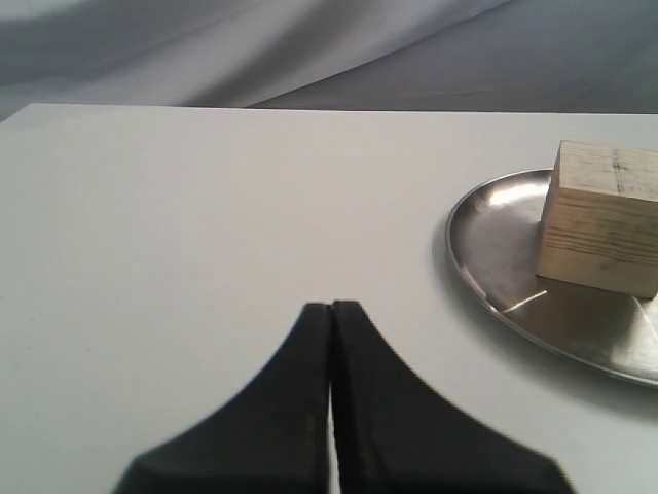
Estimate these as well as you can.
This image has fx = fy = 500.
how far away is the cube at (597, 218) from the camera in this shot
[metres] Leave out the unit. -> 0.352
Estimate the real-world distance between point (458, 230) and the cube at (597, 218). [metres] Leave out the unit. -> 0.107
Is point (609, 38) further away from the camera than the plate at (495, 257)? Yes or no? -> Yes
The plate at (495, 257) is how far from point (98, 434), in metres? Leave out the unit. -> 0.306
Which of the two, point (569, 447) or point (458, 230), is further from the camera? -> point (458, 230)
How much distance separates the camera from point (567, 154), in metres? Leave out the unit. -> 0.388
